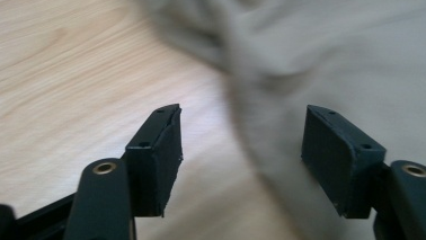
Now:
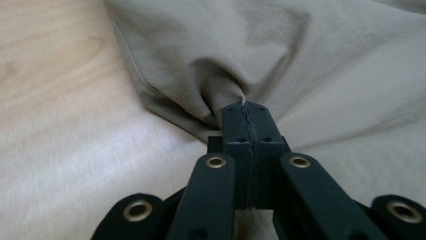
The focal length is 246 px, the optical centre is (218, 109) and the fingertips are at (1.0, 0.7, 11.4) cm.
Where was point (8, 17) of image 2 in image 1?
out of view
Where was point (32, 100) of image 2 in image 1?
[75, 54]
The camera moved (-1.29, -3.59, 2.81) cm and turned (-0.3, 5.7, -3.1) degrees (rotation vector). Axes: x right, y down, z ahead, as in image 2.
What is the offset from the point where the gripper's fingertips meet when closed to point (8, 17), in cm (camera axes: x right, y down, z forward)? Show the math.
In image 1: out of view, so can't triangulate
Depth by eye: about 12.9 cm
Right of the camera: about -11.2 cm
Down from the camera: about -4.9 cm
From the fingertips = (right, down, depth) - fingertips = (-11.2, -4.9, 12.9) - (1.0, 0.7, 11.4) = (-12.2, -5.6, 1.5) cm
Would closing now pinch that exact spot? no
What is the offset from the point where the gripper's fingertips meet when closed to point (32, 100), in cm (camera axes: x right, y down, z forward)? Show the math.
In image 1: (75, 54)
Lens distortion: small
Corrected for the turn = (75, 54) rotated by (0.3, -5.7, 3.1) degrees = (43, 40)
Shift in y = 40 - 100 = -60 px
Pixels from centre = 40 - 109 = -69 px
Depth = (focal length * move down - pixels from centre * move ahead) / shift = (246 * (-3.59) - (-69) * 2.81) / (-60) = (-883.14 - (-193.89)) / (-60) = -689.25 / (-60) = 11.5 cm
Right of the camera: about -8.9 cm
Down from the camera: about -0.4 cm
From the fingertips = (right, down, depth) - fingertips = (-8.9, -0.4, 11.5) - (1.0, 0.7, 11.4) = (-9.9, -1.1, 0.1) cm
Would closing now pinch that exact spot? no
